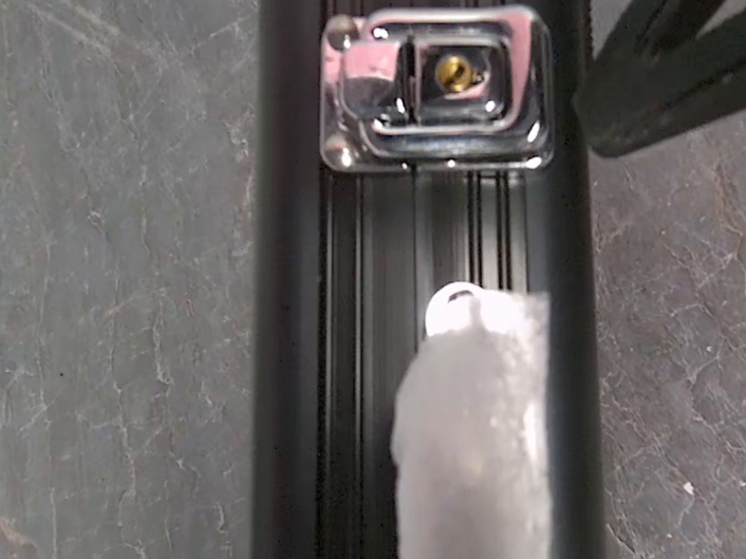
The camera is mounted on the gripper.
(1) How long is the chrome latch near (435, 79) in reality in millimetres?
Solution: 40 mm
(2) Estimate how far from the lens the chrome latch near (435, 79) is. Measure in millimetres.
Solution: 125 mm
